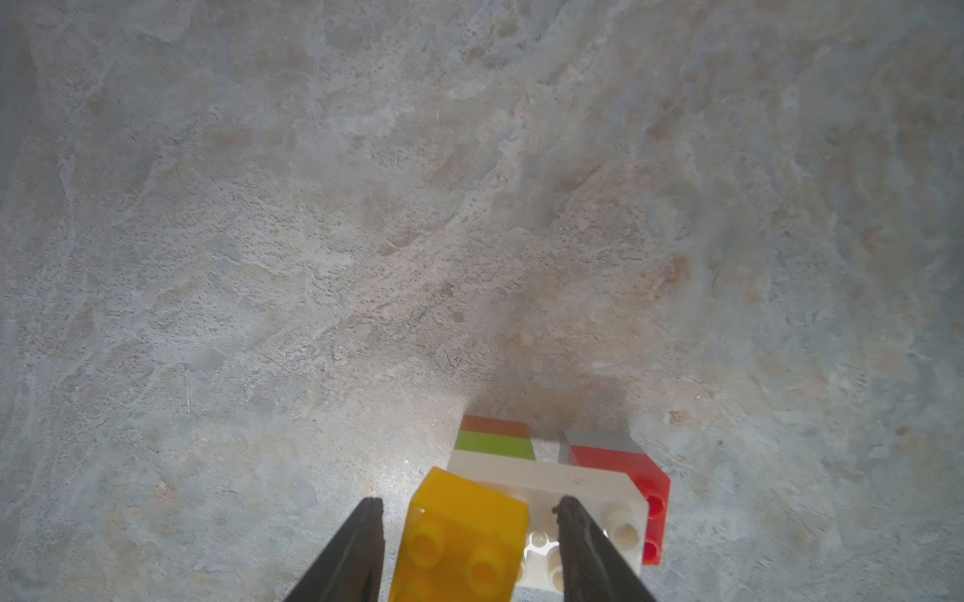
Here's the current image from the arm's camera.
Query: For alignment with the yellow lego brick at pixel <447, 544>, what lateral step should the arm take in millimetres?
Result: left: 5 mm
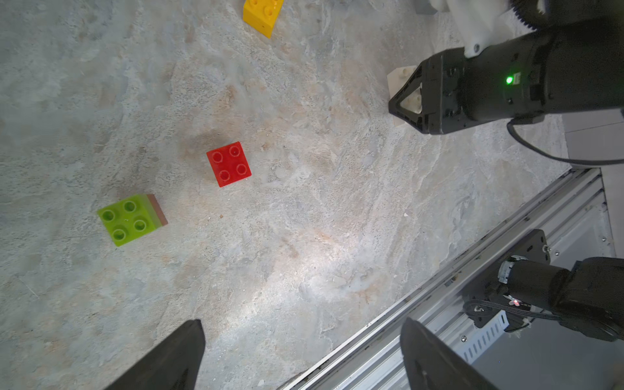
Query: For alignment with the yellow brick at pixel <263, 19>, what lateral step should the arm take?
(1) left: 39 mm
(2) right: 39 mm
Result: 1
